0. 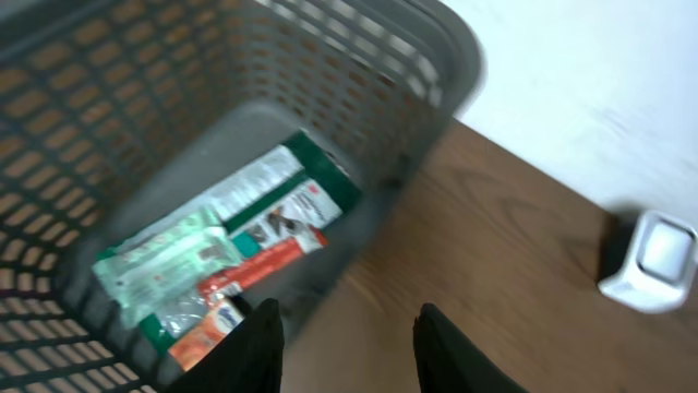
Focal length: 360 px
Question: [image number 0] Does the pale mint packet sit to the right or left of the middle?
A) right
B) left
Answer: B)

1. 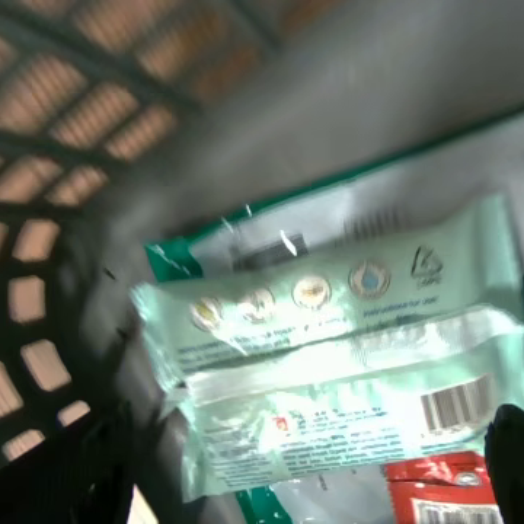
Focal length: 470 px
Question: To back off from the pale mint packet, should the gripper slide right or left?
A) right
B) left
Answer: B)

